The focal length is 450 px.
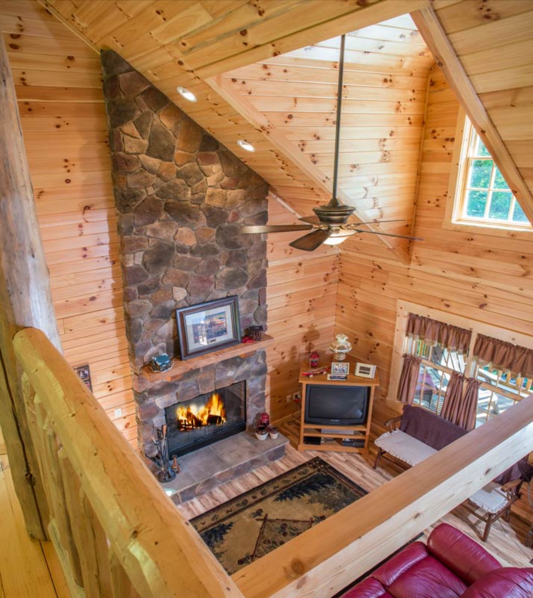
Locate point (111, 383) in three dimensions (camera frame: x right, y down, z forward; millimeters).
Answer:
(-1606, 871, 4617)

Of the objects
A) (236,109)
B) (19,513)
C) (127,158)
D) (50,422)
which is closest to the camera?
(50,422)

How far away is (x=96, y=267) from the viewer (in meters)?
4.21

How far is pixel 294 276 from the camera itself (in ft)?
19.3

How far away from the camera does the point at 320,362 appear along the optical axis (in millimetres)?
6586

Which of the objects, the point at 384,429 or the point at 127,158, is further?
the point at 384,429

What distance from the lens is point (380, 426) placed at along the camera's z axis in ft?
20.2

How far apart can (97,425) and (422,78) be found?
14.8ft

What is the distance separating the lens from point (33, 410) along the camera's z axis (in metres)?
1.42

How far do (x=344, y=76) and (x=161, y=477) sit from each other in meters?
4.34

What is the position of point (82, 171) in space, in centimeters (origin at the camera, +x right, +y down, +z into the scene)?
(-161, -112, 391)

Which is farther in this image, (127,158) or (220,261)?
(220,261)

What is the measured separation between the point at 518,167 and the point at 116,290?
3.53 metres

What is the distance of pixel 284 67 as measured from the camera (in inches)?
123

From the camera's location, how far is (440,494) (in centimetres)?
103

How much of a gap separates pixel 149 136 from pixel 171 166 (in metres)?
0.35

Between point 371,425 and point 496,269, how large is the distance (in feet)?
9.18

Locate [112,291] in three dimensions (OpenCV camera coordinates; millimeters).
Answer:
(-1516, -70, 4371)

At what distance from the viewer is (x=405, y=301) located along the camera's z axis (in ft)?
18.1

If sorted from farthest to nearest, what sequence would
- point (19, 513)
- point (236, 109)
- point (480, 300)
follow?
1. point (480, 300)
2. point (236, 109)
3. point (19, 513)

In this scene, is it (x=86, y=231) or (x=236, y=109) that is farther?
(x=86, y=231)

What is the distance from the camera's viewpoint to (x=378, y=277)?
5.81 meters

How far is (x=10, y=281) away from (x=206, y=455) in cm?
430
